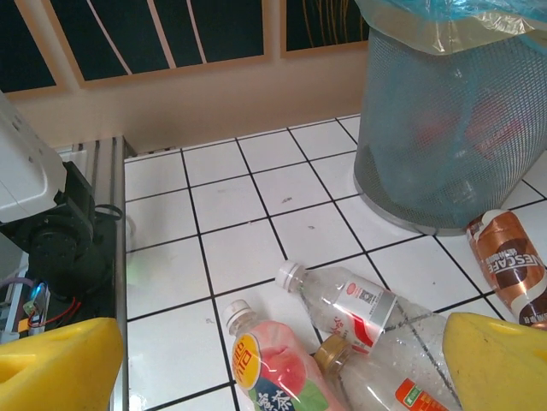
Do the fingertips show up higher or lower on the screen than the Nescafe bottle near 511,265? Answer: Lower
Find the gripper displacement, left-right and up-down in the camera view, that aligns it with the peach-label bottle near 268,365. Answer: Left: 0.006 meters and down: 0.168 meters
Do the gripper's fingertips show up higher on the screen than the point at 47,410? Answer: Yes
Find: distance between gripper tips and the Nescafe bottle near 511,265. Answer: 0.367 meters
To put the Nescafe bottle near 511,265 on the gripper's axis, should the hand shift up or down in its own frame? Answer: Down
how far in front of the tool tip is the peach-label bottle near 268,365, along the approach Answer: 0.124 meters
